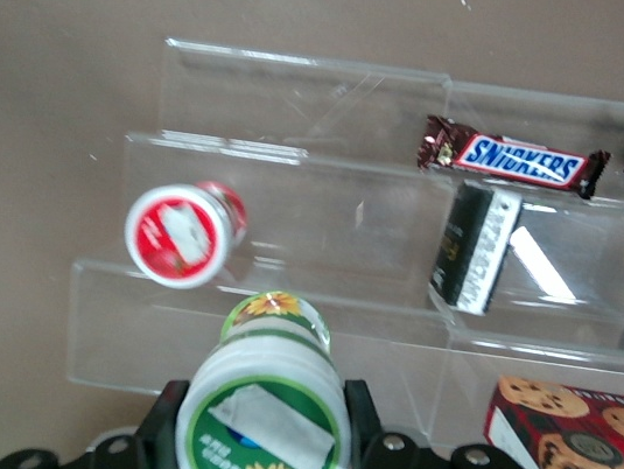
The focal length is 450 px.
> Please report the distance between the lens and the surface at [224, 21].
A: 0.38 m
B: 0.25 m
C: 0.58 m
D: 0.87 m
A
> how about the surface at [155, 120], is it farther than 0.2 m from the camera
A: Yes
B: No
A
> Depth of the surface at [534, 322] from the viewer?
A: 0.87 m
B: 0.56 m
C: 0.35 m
C
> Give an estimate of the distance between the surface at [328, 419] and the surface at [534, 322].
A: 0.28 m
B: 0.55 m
A
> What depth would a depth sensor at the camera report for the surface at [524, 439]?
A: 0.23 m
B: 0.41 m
A
